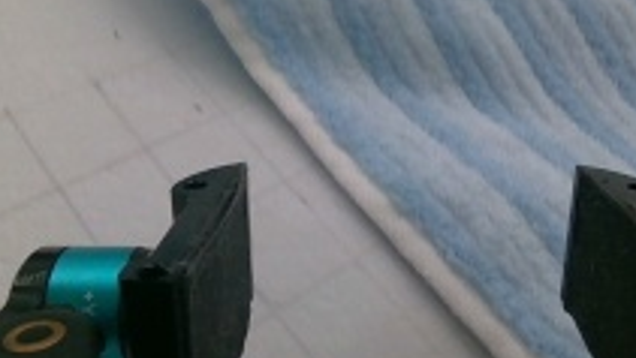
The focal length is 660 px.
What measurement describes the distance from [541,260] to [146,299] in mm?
94

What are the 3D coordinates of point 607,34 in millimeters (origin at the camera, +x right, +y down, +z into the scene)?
(82, -41, 182)

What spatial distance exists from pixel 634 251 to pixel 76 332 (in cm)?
6.7

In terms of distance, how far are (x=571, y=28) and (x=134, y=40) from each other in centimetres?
11.7

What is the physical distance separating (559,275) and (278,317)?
0.060 metres

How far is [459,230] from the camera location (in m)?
0.140

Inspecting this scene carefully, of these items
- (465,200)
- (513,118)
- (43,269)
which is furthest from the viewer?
(513,118)

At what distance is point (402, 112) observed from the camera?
0.160 metres

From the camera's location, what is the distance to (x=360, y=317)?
125 mm

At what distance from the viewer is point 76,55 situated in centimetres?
15.9

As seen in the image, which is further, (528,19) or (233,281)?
(528,19)

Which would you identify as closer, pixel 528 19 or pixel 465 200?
pixel 465 200

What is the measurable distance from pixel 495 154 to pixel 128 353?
107 millimetres

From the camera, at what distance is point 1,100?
147mm

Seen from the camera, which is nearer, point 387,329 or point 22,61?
point 387,329

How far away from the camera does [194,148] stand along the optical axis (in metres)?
0.146

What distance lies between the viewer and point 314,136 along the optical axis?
0.496 feet

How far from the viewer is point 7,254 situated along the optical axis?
0.408ft

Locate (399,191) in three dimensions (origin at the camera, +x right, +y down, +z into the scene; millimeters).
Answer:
(18, 3, 145)

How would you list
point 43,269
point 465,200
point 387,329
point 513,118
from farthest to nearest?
point 513,118 > point 465,200 > point 387,329 > point 43,269

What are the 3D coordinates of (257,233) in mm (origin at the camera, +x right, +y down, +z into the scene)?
(-12, 11, 134)

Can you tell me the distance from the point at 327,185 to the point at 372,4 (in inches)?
2.11

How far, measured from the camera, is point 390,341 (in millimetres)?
122
